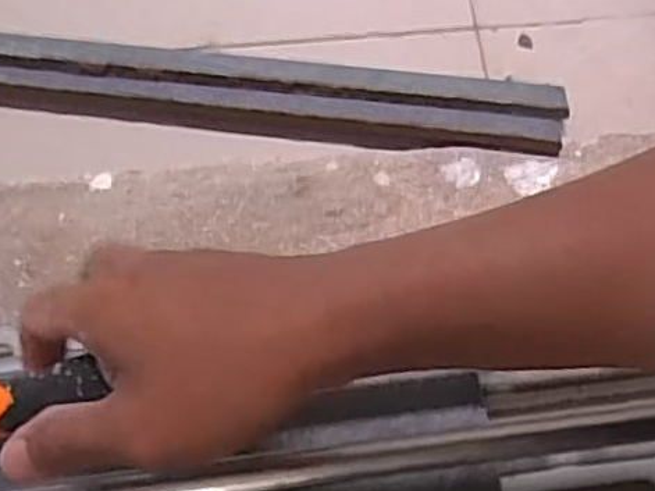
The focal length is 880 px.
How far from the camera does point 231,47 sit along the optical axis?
0.567 m

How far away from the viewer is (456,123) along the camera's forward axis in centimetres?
53.1

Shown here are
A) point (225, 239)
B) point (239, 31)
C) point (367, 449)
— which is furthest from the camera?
point (239, 31)

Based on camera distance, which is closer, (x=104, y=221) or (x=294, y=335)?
(x=294, y=335)

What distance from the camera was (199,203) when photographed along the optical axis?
0.516 m

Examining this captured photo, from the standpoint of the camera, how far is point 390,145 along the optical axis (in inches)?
21.11

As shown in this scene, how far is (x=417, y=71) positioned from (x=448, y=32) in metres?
0.042

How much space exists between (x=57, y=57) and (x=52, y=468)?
1.043ft

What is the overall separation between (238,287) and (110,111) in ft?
0.969

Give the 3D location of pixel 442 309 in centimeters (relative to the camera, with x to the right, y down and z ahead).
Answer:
(3.5, 1.9, 26.9)

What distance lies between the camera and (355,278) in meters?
0.278

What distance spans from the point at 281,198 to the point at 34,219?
5.59 inches

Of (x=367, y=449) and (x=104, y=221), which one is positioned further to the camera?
(x=104, y=221)

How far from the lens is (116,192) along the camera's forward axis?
1.698 ft

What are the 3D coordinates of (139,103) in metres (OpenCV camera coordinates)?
(-0.115, -0.087, 0.542)

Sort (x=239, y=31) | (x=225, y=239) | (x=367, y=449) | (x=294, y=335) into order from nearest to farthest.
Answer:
(x=294, y=335)
(x=367, y=449)
(x=225, y=239)
(x=239, y=31)

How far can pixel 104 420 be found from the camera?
284 mm

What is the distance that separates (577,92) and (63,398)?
38.6 centimetres

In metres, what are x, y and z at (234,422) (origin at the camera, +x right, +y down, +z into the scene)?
(-0.029, 0.056, 0.279)

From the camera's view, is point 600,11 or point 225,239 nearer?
point 225,239

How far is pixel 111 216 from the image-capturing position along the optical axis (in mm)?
513

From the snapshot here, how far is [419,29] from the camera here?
58.0cm
